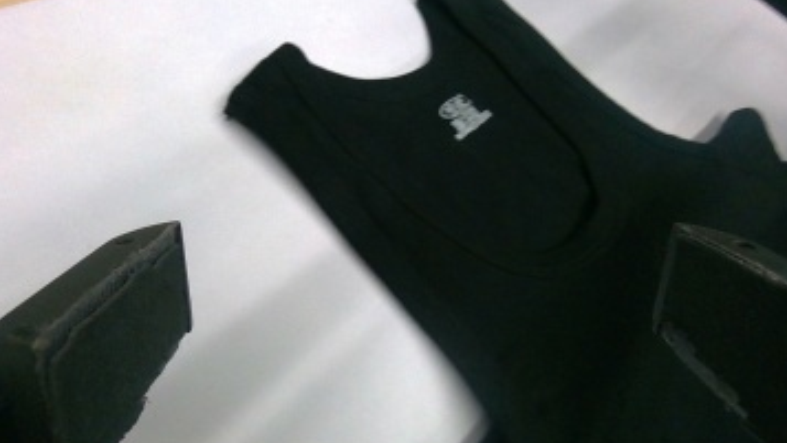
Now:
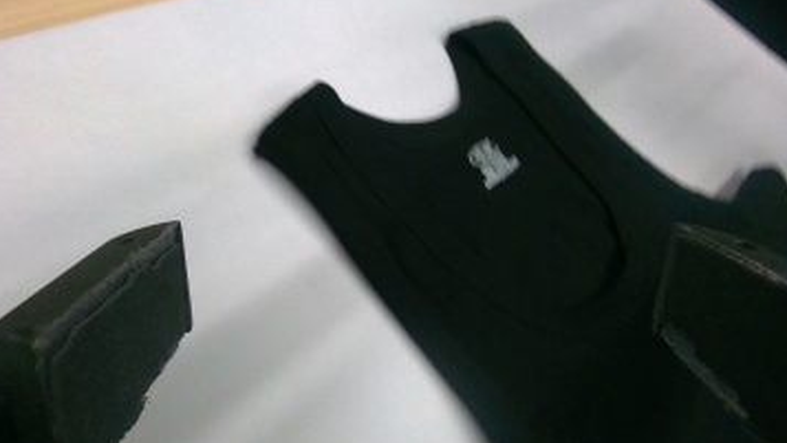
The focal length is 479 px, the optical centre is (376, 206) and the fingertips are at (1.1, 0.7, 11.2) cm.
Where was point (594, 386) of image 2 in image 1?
[563, 325]
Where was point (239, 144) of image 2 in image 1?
[210, 107]
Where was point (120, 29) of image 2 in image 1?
[90, 2]
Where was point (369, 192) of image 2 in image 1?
[339, 147]
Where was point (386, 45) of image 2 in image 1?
[355, 5]
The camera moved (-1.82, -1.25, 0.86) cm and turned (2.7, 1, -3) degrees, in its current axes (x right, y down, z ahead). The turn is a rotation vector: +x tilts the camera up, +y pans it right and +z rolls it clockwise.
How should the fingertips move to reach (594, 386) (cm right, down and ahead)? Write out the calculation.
Same point in image 1: (563, 325)
Lens distortion: small
Corrected for the turn = (563, 325) rotated by (-2.7, -1, 3) degrees = (549, 358)
Disparity in x = 549 - 594 = -45 px
Pixels from centre = 549 - 376 = 173 px
Depth = (focal length · move right - pixels from centre · move ahead) / disparity = (479 · (-1.82) - 173 · 0.86) / (-45) = (-871.78 - 148.78) / (-45) = -1020.56 / (-45) = 22.7 cm
Right of the camera ≈ 10.4 cm
Down from the camera ≈ 8.7 cm
From the fingertips = (right, down, depth) - fingertips = (10.4, 8.7, 22.7) - (1.1, 0.7, 11.2) = (9.3, 8.0, 11.5) cm
Between the fingers? no
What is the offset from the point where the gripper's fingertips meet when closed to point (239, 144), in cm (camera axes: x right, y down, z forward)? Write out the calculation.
Same point in image 1: (210, 107)
Lens distortion: small
Corrected for the turn = (210, 107) rotated by (-2.7, -1, 3) degrees = (207, 121)
Disparity in x = 207 - 239 = -32 px
Pixels from centre = 207 - 376 = -169 px
Depth = (focal length · move right - pixels from centre · move ahead) / disparity = (479 · (-1.82) - (-169) · 0.86) / (-32) = (-871.78 - (-145.34)) / (-32) = -726.44 / (-32) = 22.7 cm
Right of the camera = (x - centre x) · depth / focal length = (239 - 376) · 22.7 / 479 = -6.5 cm
Down from the camera = (y - centre y) · depth / focal length = (144 - 206) · 22.7 / 479 = -2.9 cm
From the fingertips = (right, down, depth) - fingertips = (-6.5, -2.9, 22.7) - (1.1, 0.7, 11.2) = (-7.6, -3.6, 11.5) cm
Between the fingers? no
